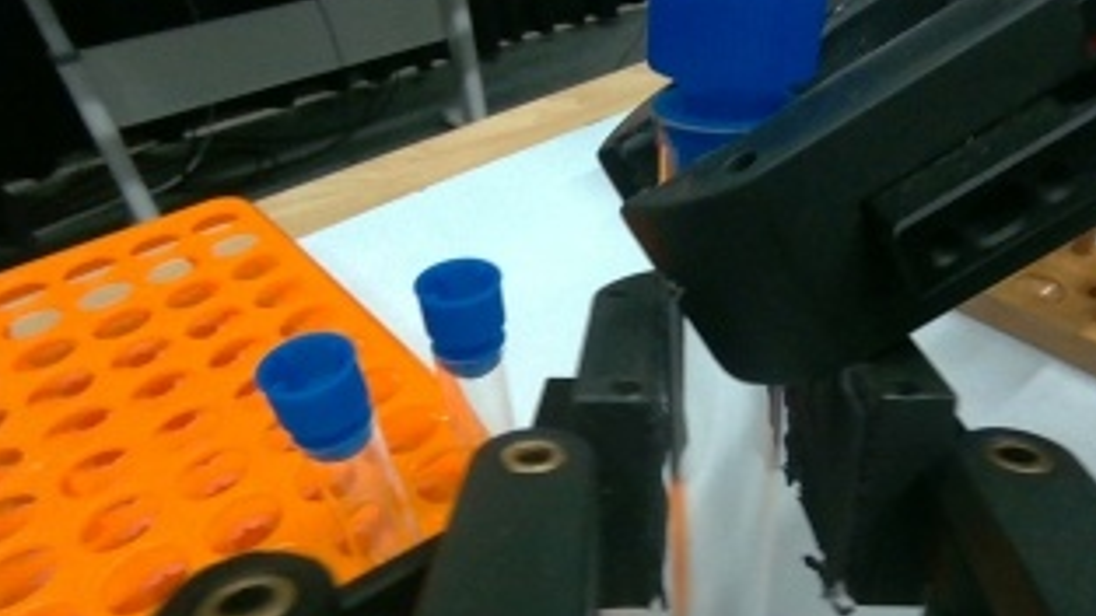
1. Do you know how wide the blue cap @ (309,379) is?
1.5 centimeters.
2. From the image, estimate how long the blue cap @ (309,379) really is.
2.2 centimeters.
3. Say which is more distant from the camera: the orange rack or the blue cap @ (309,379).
The orange rack.
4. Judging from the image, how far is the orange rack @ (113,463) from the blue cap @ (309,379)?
12.2 centimeters.
